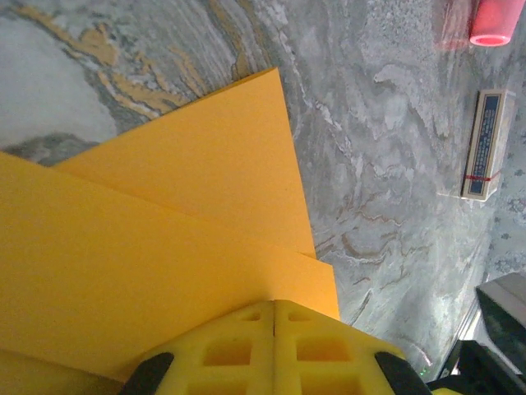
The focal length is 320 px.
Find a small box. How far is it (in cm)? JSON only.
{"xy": [496, 106], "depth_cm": 24.9}
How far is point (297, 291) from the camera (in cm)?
10.1
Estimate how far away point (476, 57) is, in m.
0.229
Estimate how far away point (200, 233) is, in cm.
7.0
